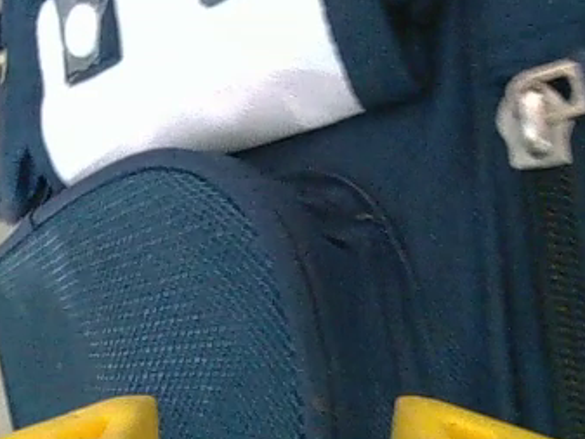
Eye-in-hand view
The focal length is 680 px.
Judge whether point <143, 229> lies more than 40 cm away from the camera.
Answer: no
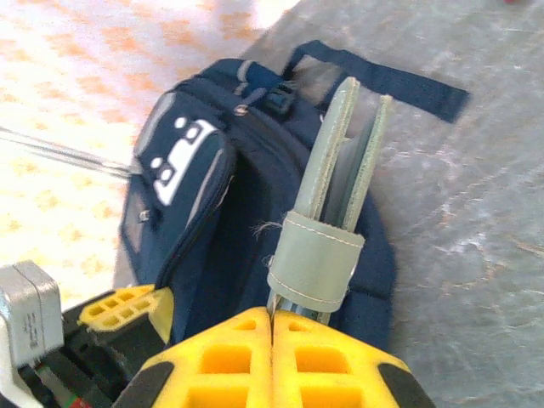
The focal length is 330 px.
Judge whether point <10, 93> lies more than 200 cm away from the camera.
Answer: no
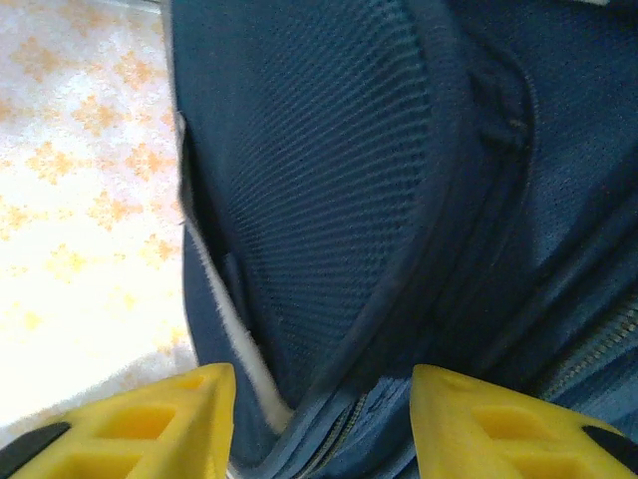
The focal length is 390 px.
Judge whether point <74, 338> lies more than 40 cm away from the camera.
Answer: yes
